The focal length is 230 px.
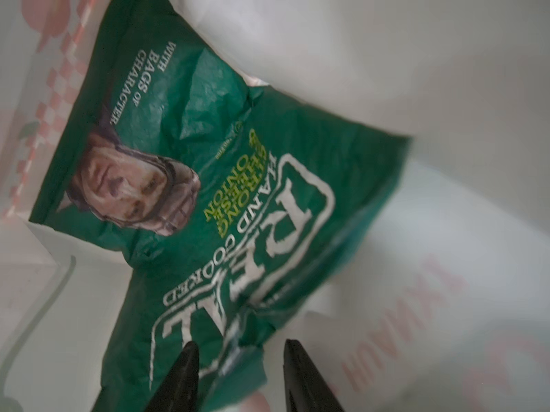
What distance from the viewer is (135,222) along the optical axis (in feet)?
0.645

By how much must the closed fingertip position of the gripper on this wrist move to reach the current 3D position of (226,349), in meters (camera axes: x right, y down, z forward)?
(-0.011, 0.014, 0.025)

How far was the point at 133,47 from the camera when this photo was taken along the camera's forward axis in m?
0.151

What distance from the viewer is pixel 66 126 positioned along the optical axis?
153 millimetres

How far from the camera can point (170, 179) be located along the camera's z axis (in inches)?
7.54

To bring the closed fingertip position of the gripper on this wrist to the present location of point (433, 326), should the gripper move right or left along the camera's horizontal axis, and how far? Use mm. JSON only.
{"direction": "right", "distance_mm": 94}

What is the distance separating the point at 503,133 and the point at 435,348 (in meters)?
0.103

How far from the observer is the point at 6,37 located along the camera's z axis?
0.104m

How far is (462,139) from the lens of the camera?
136 millimetres

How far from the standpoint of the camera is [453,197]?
0.133 metres

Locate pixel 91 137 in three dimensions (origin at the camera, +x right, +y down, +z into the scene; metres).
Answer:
(-0.142, -0.050, 0.163)

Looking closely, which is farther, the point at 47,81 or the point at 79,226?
the point at 79,226

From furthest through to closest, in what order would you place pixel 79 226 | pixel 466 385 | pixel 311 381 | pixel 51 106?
pixel 79 226 > pixel 51 106 > pixel 466 385 > pixel 311 381

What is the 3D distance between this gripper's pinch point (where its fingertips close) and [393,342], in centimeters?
8.9

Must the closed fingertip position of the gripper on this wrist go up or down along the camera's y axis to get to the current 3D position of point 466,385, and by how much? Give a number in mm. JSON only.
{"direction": "down", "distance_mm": 22}

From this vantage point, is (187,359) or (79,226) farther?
(79,226)

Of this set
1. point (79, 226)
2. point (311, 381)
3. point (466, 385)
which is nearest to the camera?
point (311, 381)

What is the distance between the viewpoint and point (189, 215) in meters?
0.199

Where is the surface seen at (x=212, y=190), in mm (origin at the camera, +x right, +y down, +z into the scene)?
(-55, -12, 192)

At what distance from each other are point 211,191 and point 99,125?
0.096 m

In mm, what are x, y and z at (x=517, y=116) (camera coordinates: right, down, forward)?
(111, -38, 130)

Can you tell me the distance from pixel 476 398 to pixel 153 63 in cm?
25.2

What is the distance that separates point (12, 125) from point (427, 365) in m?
0.276

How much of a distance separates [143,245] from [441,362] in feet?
0.755

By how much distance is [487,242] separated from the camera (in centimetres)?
12.5

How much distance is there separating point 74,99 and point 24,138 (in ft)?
0.142

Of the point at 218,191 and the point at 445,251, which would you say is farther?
the point at 218,191
